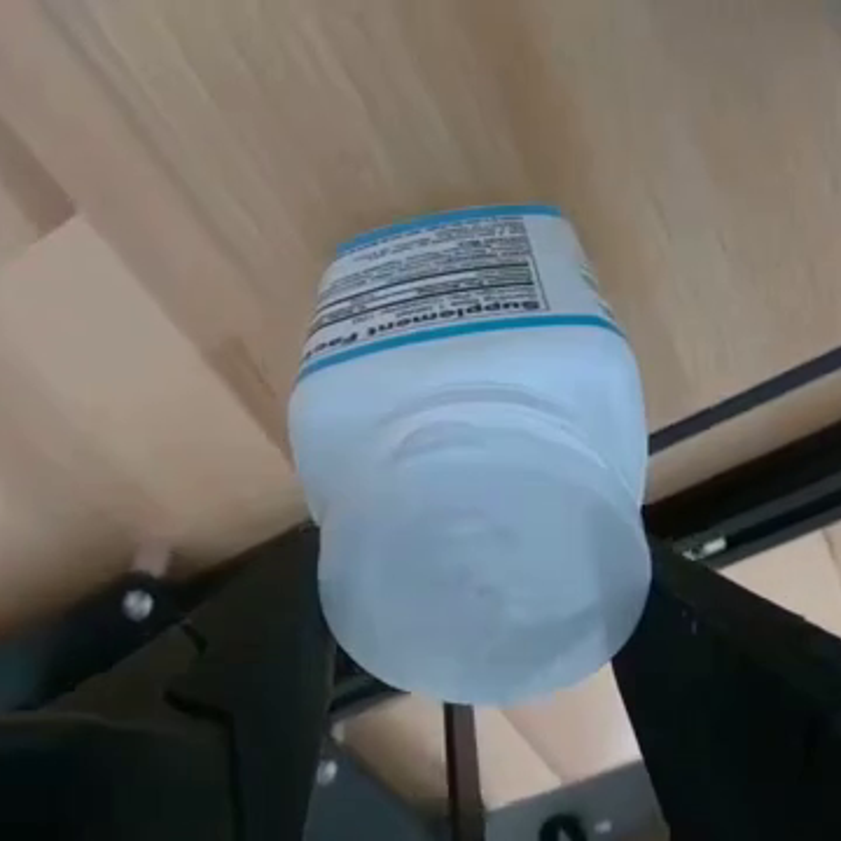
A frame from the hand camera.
Q1. depth of the white medicine bottle at (470, 445)
(Unit: cm)
A1. I'd say 8.2 cm.

Q2. i wonder if the white medicine bottle at (470, 445) is wider than 2 cm
True or false?
A2. true

